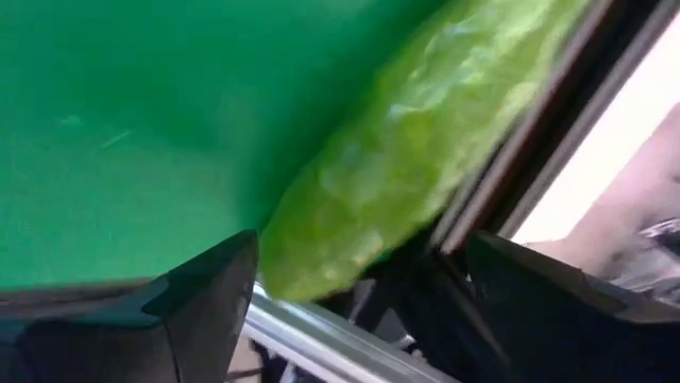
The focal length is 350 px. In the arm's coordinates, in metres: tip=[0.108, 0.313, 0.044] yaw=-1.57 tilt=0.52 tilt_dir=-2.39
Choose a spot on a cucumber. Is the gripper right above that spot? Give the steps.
Cucumber: pixel (413, 149)
Where the gripper would land: (345, 204)
Error right in the image ~ 0.023 m
Error up in the image ~ 0.019 m
Image right, in the arm's axes = (cos(yaw), sin(yaw)) = (cos(-1.57), sin(-1.57)) = (0.001, -1.000)
Image up, in the arm's axes = (-sin(yaw), cos(yaw)) = (1.000, 0.001)
Move = error right * image right + error up * image up = 0.023 * (0.001, -1.000) + 0.019 * (1.000, 0.001) = (0.019, -0.023) m
Target = tip + move = (0.108, 0.313) + (0.019, -0.023) = (0.127, 0.290) m
Distance to move = sqrt(0.019**2 + (-0.023)**2) = 0.030 m
Lined up (within 0.02 m)? 0.030 >= 0.02, so no
